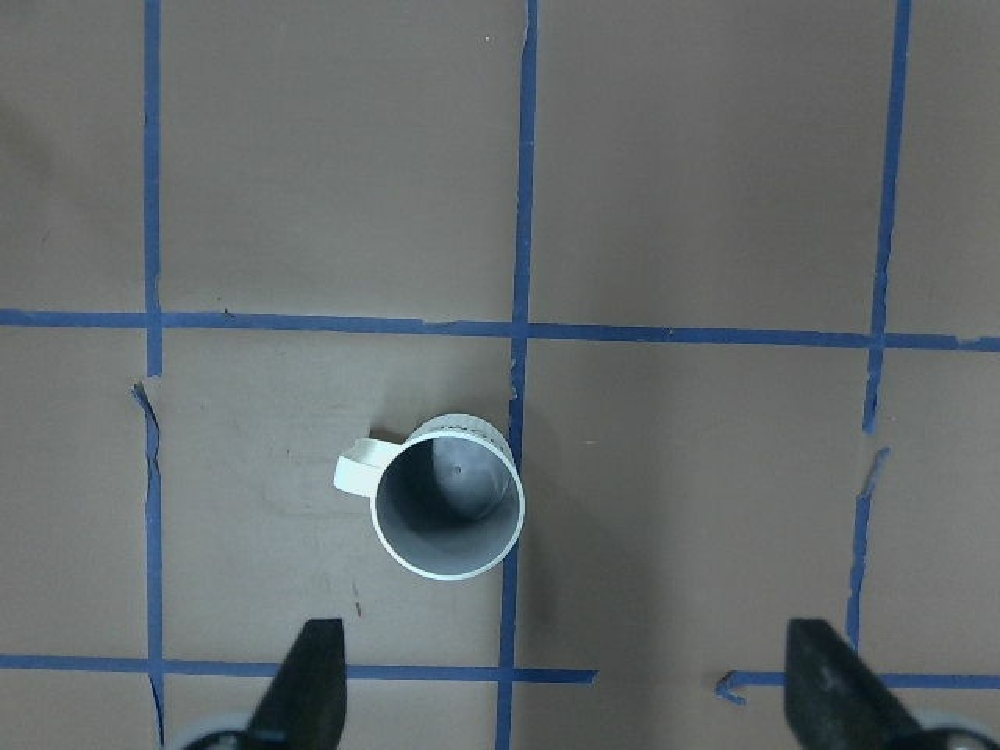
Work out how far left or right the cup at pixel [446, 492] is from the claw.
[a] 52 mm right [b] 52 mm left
[b]
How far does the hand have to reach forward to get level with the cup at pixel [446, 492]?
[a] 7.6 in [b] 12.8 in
[b]
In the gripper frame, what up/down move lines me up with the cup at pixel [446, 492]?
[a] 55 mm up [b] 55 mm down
[b]
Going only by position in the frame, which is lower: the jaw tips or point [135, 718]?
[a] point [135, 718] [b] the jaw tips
[a]
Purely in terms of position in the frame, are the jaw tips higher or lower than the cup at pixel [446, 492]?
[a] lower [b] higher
[a]
